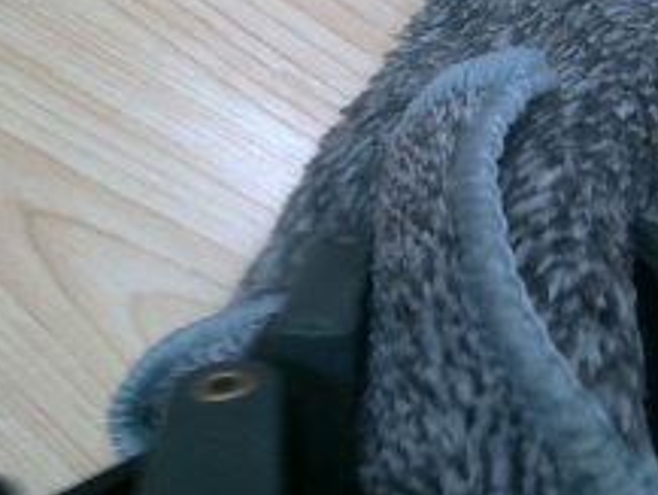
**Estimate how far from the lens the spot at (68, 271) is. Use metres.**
about 0.140 m

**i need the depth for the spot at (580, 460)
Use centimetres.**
about 6.5 cm

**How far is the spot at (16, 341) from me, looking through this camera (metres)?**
about 0.135 m

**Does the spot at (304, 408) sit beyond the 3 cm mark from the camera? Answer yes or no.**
yes

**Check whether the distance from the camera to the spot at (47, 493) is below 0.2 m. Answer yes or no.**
yes

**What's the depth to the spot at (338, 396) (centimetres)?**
about 7.3 cm

